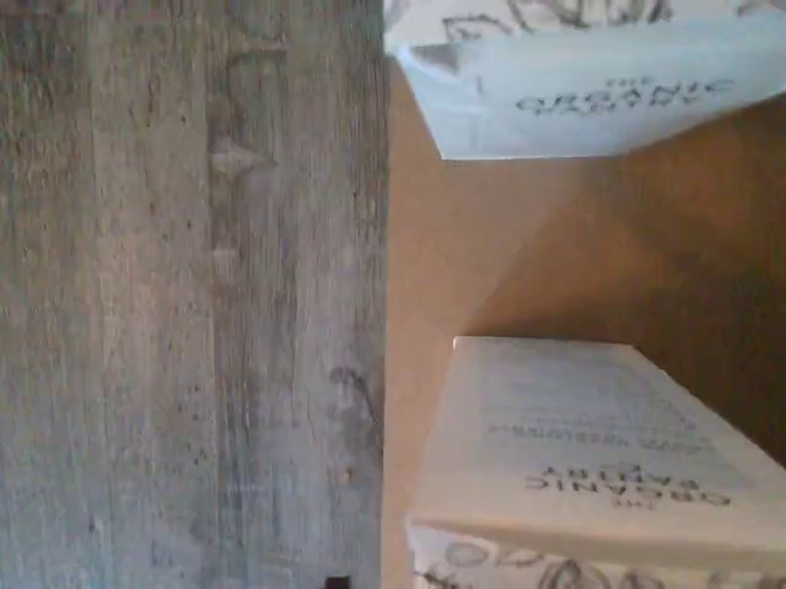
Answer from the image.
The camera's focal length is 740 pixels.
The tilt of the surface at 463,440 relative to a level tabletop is 88°.
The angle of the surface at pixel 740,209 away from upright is 85°.
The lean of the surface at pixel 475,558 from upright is 73°.
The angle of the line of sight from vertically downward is 8°.
